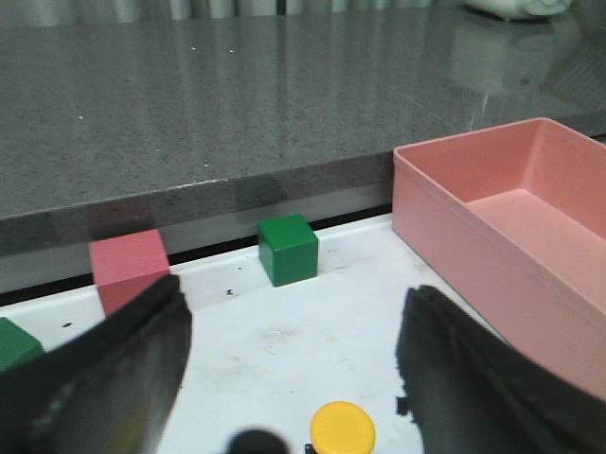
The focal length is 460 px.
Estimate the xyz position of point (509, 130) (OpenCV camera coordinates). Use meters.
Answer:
(0.244, -0.089, 0.553)

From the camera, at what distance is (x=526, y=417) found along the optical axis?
0.069m

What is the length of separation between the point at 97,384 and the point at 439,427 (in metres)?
0.064

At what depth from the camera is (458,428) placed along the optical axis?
86 millimetres

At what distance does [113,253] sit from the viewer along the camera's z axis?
1.339ft

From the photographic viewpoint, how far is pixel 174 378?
0.334 feet

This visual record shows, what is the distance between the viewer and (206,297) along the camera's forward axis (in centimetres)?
45.1

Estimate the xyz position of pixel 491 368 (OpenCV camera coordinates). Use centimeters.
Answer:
(3.2, 2.7, 7.9)

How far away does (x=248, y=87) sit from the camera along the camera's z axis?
66.0 cm

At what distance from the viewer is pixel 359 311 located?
17.56 inches

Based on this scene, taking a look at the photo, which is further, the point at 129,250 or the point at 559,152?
the point at 559,152

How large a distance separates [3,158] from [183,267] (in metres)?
0.205

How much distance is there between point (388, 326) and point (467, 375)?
0.360m

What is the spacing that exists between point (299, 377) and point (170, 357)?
0.306 meters

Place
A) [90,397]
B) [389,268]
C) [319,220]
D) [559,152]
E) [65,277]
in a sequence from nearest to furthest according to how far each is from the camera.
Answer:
[90,397], [65,277], [389,268], [319,220], [559,152]

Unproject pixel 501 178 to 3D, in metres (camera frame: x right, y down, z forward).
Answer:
(0.249, -0.035, 0.589)

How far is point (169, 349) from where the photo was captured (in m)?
0.099

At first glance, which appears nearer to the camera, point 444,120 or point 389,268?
point 389,268

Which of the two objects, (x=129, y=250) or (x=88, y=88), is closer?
(x=129, y=250)

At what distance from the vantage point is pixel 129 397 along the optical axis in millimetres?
82

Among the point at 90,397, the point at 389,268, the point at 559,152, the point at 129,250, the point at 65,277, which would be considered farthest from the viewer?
the point at 559,152

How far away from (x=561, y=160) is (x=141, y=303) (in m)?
0.607

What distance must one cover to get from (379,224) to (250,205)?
6.61 inches
